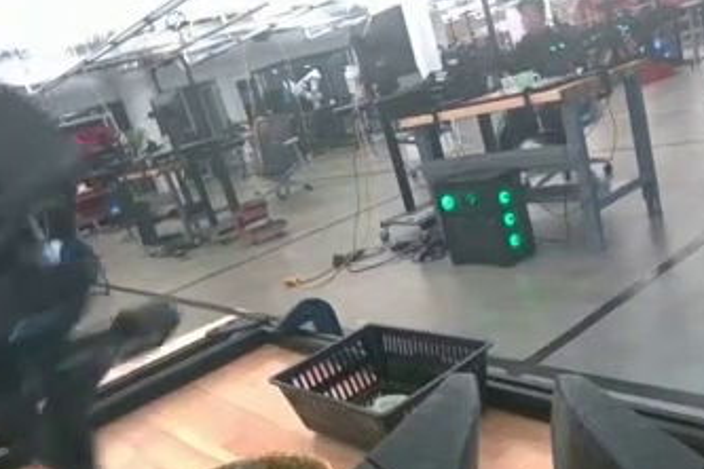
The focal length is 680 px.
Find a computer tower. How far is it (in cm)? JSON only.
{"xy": [478, 199], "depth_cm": 383.5}
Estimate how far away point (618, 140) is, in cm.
410.4
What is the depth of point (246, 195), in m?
4.996
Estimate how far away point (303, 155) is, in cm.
503.4
